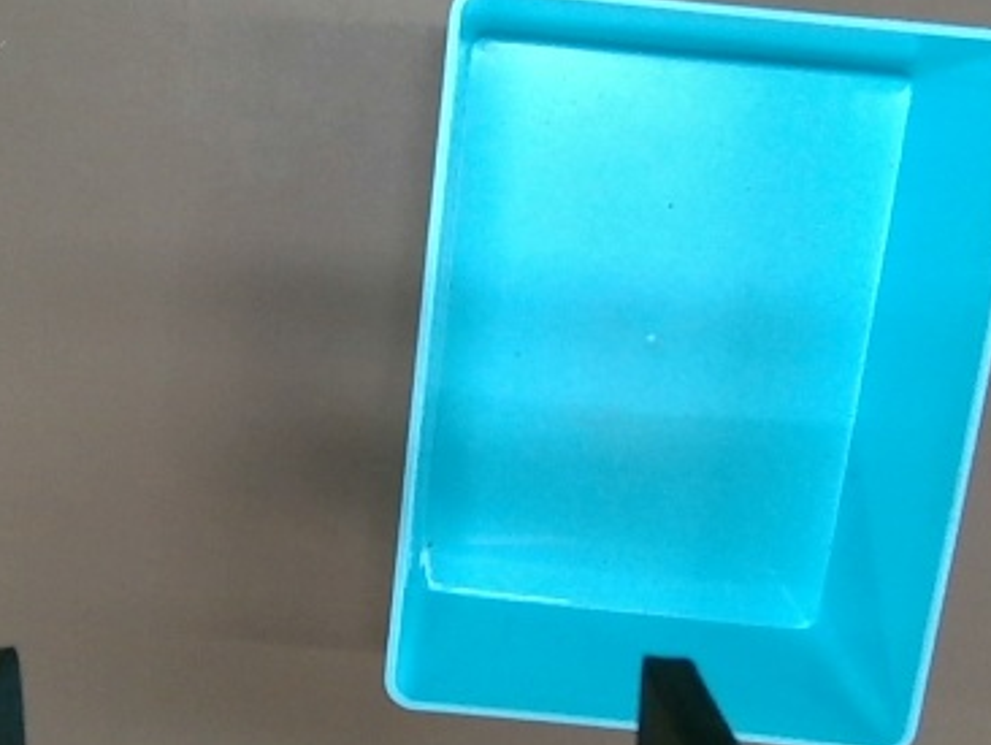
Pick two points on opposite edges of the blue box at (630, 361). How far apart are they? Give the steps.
Real size ≈ 25.8 cm
Edge pixels: (420, 340), (981, 397)
Size in pixels = √((981 − 420)² + (397 − 340)²) = 564 px
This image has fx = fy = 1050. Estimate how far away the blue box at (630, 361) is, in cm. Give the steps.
Depth = focal length × real size ÷ size in pixels = 1050 × 25.8 ÷ 564 = 48.0 cm
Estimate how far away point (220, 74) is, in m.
0.526
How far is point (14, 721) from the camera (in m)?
0.147
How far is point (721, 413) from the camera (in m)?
0.546
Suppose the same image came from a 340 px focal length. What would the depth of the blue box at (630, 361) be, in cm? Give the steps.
Depth = focal length × real size ÷ size in pixels = 340 × 25.8 ÷ 564 = 15.6 cm
